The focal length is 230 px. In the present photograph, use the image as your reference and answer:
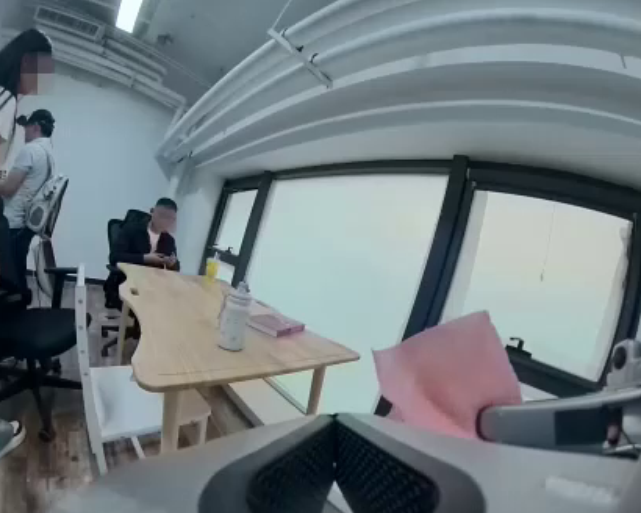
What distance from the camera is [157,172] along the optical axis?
3016 mm

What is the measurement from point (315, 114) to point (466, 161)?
0.982 meters

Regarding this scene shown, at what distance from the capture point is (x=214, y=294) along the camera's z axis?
1.222m

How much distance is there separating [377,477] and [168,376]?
49.3 cm

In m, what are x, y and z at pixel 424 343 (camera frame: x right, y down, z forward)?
(0.075, 0.061, 0.152)

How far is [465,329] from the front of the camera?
0.148 m

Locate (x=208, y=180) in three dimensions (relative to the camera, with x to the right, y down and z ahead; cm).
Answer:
(-132.8, -93.4, 267.1)

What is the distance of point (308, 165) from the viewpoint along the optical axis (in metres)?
1.828

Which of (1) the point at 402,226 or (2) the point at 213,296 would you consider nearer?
(2) the point at 213,296

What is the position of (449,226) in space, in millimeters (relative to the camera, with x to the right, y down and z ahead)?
(599, -155, 1025)

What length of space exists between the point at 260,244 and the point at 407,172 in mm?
1383

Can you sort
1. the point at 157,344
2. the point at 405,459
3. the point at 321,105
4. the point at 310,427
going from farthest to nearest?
1. the point at 321,105
2. the point at 157,344
3. the point at 310,427
4. the point at 405,459

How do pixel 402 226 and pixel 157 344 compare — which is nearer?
pixel 157 344

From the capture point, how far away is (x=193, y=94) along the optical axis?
9.085ft

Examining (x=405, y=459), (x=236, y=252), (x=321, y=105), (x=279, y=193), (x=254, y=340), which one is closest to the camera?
(x=405, y=459)

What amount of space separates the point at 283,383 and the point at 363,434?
1.740 m

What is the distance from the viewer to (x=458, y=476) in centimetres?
3.9

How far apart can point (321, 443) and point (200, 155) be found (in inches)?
134.06

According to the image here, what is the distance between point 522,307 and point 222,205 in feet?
9.612

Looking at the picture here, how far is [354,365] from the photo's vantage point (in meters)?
1.255

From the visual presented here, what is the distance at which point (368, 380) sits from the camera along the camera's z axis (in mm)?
1172

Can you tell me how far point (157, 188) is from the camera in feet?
9.991

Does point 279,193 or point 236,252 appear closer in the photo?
point 279,193
